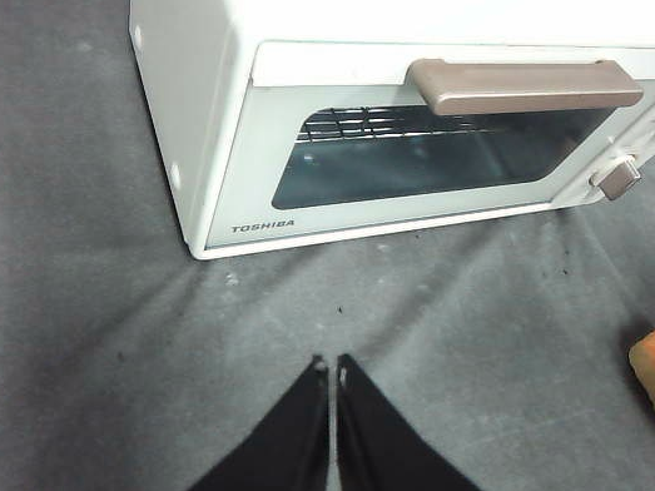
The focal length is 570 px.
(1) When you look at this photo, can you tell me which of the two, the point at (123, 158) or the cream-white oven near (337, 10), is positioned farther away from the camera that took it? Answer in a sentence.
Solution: Of the point at (123, 158) and the cream-white oven near (337, 10), the one with the larger depth is the point at (123, 158).
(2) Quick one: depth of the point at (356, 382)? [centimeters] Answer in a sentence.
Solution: From the viewpoint of this photo, the point at (356, 382) is 10.4 cm away.
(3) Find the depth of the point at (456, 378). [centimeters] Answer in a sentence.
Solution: Measured from the camera, the point at (456, 378) is 40.1 cm away.
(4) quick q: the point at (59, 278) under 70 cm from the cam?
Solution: Yes
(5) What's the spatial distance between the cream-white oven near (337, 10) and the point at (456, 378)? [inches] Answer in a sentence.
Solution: The actual distance between the cream-white oven near (337, 10) and the point at (456, 378) is close to 10.6 in.
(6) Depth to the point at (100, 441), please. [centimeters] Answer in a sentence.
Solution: The range from the camera to the point at (100, 441) is 31.3 cm.
